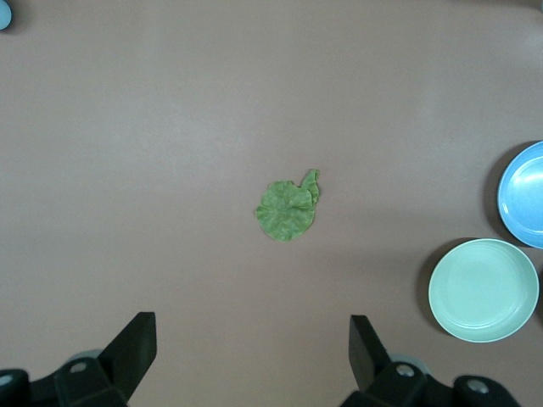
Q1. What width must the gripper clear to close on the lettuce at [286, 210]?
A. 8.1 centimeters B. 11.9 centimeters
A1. B

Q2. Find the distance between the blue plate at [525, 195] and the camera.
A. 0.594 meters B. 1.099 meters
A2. A

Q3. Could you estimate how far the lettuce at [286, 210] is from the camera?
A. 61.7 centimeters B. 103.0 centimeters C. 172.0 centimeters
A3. A

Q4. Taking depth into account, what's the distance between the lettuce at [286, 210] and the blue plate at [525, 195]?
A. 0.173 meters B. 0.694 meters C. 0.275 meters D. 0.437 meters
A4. D

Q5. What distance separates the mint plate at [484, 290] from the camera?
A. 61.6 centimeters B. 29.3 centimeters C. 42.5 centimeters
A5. A

